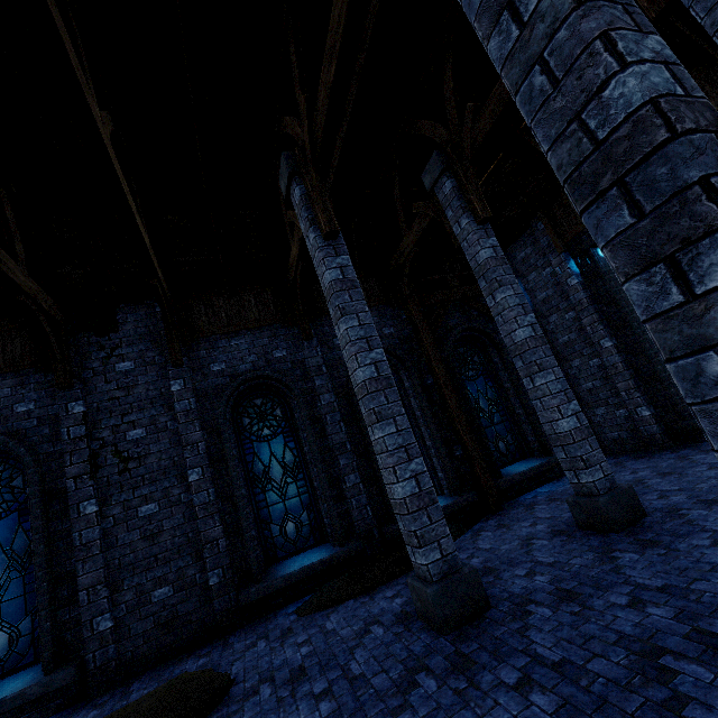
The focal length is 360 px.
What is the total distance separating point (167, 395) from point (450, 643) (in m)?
6.77

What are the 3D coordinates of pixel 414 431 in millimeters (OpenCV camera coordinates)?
(1459, 1901, 9430)

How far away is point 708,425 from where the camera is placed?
59.7 inches

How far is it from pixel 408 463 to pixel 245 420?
4.88 metres

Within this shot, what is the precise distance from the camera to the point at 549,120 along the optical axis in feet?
6.11

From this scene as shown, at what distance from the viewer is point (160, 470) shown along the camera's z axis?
23.6 ft

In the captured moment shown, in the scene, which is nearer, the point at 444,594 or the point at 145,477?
the point at 444,594

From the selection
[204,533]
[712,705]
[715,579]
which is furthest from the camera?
[204,533]

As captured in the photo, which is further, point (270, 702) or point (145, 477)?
point (145, 477)

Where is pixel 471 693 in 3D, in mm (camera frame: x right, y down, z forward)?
(984, 2922, 3133)

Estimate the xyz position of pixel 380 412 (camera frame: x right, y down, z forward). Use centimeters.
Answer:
(30, 73, 495)

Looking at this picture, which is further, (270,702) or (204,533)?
(204,533)

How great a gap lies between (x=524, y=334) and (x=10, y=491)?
9.87 m

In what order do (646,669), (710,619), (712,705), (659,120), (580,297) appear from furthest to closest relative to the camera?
(580,297)
(710,619)
(646,669)
(712,705)
(659,120)

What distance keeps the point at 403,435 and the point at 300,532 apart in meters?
4.47

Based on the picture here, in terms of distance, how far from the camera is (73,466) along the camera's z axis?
6781mm

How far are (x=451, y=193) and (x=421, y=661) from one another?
287 inches

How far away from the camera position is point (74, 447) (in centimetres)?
689

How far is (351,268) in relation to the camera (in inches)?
223

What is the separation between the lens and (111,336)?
7820mm

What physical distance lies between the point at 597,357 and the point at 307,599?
9.49 m

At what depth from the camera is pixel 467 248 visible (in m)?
6.94

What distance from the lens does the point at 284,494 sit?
26.4 ft
